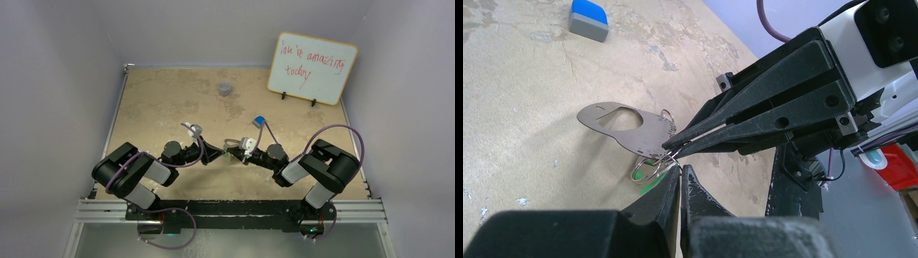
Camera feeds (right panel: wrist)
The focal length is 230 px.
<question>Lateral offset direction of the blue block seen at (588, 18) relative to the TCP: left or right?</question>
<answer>left</answer>
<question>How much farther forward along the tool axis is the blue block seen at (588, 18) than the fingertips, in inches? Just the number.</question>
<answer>8.2</answer>
